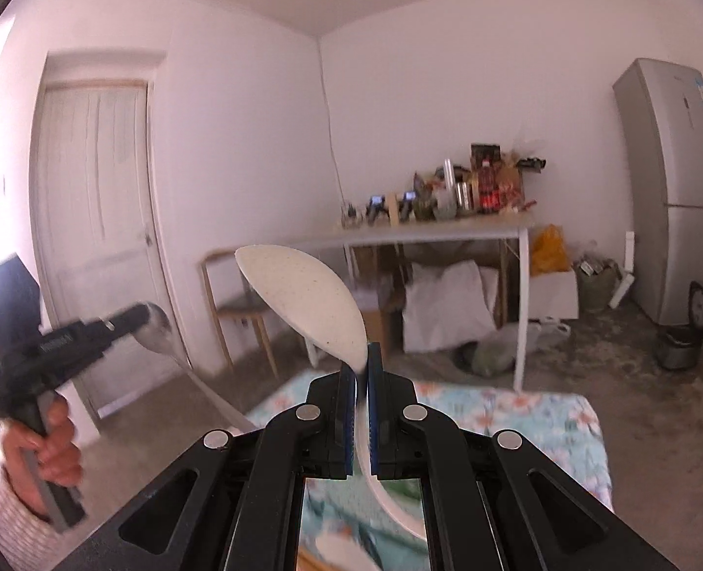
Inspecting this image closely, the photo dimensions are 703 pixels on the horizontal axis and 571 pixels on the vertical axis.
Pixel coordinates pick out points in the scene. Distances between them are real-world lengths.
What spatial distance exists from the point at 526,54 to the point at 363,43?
1.45m

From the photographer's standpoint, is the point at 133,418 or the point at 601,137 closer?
the point at 133,418

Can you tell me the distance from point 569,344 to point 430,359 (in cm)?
78.7

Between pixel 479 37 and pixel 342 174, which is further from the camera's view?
pixel 342 174

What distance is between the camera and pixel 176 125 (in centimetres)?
145.0

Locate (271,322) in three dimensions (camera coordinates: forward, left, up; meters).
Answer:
(2.096, 0.572, -0.268)

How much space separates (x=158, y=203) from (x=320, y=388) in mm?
1829

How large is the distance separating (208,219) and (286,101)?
4.071 ft

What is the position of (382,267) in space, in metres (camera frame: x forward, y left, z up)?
(2.094, -0.215, 0.128)

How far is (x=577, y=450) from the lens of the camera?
0.26 m

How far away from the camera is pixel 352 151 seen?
2502 mm

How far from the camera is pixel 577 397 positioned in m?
0.36

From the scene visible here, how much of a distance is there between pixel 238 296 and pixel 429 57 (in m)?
2.32

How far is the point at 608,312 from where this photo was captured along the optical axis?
57.52 inches

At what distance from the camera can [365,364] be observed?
100mm

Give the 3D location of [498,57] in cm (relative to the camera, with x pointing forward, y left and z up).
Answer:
(156.6, -108.2, 171.9)

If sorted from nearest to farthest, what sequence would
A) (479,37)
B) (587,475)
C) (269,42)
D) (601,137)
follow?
1. (587,475)
2. (601,137)
3. (479,37)
4. (269,42)

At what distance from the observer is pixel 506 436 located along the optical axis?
0.06 m

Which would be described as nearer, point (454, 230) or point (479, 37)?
point (454, 230)

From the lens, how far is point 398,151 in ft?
7.41

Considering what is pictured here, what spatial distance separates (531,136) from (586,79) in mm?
711

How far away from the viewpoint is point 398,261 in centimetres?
229.1

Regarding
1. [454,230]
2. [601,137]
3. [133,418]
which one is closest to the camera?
[454,230]
